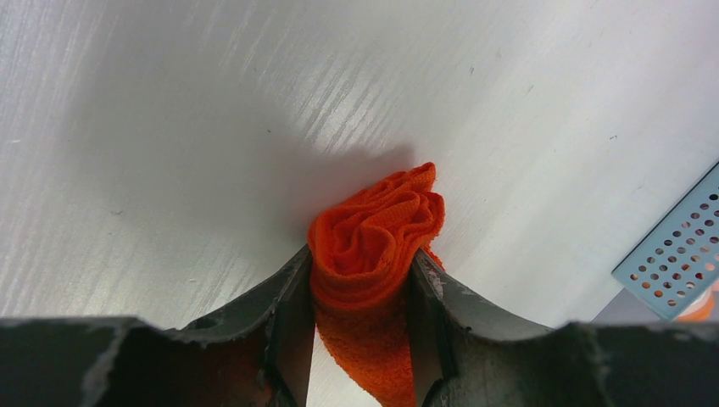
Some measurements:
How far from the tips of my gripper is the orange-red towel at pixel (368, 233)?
About 27 mm
